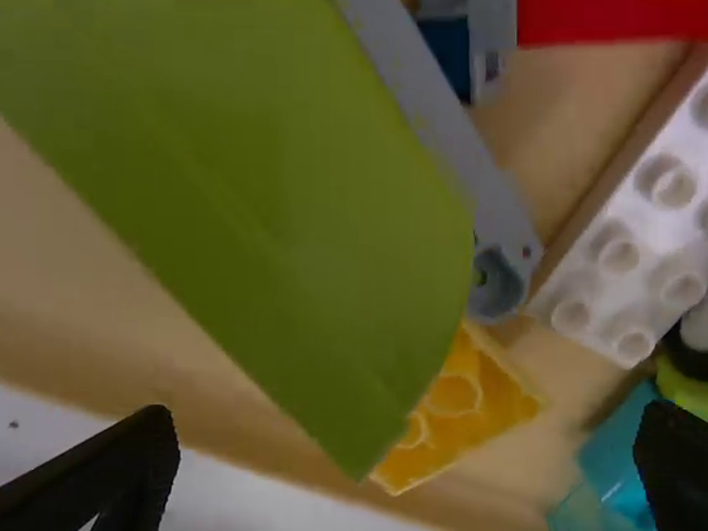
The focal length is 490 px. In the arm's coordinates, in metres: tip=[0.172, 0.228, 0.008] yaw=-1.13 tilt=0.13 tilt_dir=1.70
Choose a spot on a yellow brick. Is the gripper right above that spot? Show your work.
Yellow brick: pixel (458, 415)
Where the gripper would land: (424, 327)
Error right in the picture ≈ 0.010 m
Error up in the picture ≈ -0.012 m
Picture right, in the arm's axes = (cos(yaw), sin(yaw)) = (cos(-1.13), sin(-1.13)) = (0.427, -0.904)
Picture up, in the arm's axes = (-sin(yaw), cos(yaw)) = (0.904, 0.427)
Move = error right * picture right + error up * picture up = 0.010 * (0.427, -0.904) + (-0.012) * (0.904, 0.427) = (-0.007, -0.014) m
Goal = tip + move = (0.172, 0.228) + (-0.007, -0.014) = (0.165, 0.214) m
Length of the move = sqrt((-0.007)^2 + (-0.014)^2) = 0.016 m
Lined up (within 0.02 m)? 0.016 < 0.02, so yes
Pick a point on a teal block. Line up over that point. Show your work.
Teal block: pixel (608, 472)
Where the gripper would land: (424, 327)
Error right in the picture ≈ 0.050 m
Error up in the picture ≈ -0.036 m
Picture right, in the arm's axes = (cos(yaw), sin(yaw)) = (cos(-1.13), sin(-1.13)) = (0.427, -0.904)
Picture up, in the arm's axes = (-sin(yaw), cos(yaw)) = (0.904, 0.427)
Move = error right * picture right + error up * picture up = 0.050 * (0.427, -0.904) + (-0.036) * (0.904, 0.427) = (-0.011, -0.061) m
Goal = tip + move = (0.172, 0.228) + (-0.011, -0.061) = (0.161, 0.167) m
Length of the move = sqrt((-0.011)^2 + (-0.061)^2) = 0.062 m
Lined up to begin with (within 0.02 m)? 0.062 >= 0.02, so no
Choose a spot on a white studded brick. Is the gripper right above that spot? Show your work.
White studded brick: pixel (671, 184)
Where the gripper would land: (424, 327)
Error right in the picture ≈ 0.049 m
Error up in the picture ≈ 0.043 m
Picture right, in the arm's axes = (cos(yaw), sin(yaw)) = (cos(-1.13), sin(-1.13)) = (0.427, -0.904)
Picture up, in the arm's axes = (-sin(yaw), cos(yaw)) = (0.904, 0.427)
Move = error right * picture right + error up * picture up = 0.049 * (0.427, -0.904) + 0.043 * (0.904, 0.427) = (0.060, -0.026) m
Goal = tip + move = (0.172, 0.228) + (0.060, -0.026) = (0.232, 0.202) m
Length of the move = sqrt(0.060^2 + (-0.026)^2) = 0.065 m
Lined up (within 0.02 m)? 0.065 >= 0.02, so no
